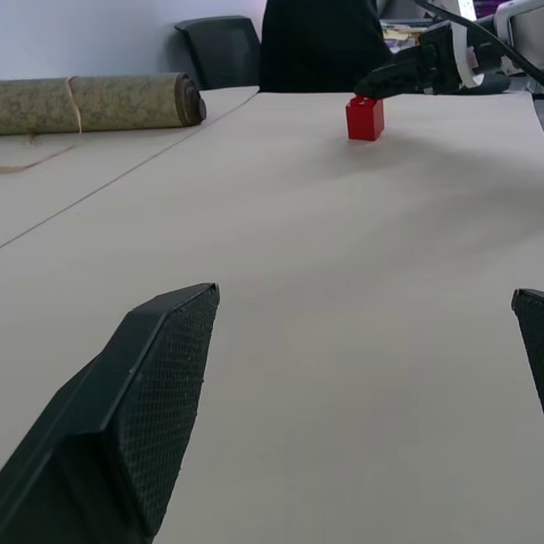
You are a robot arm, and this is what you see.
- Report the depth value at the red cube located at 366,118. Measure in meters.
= 0.493
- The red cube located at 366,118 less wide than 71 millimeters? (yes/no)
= yes
